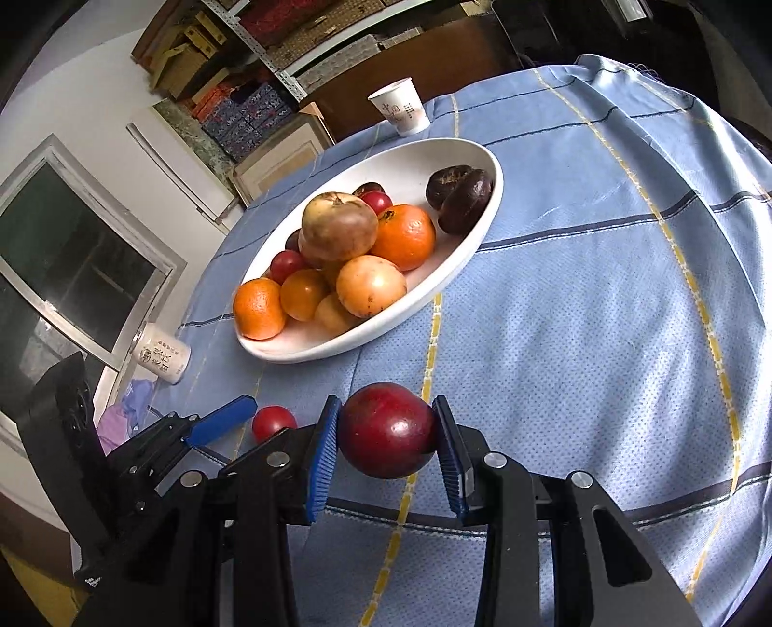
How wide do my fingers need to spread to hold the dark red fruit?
around 39 mm
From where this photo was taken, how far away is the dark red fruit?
around 102 mm
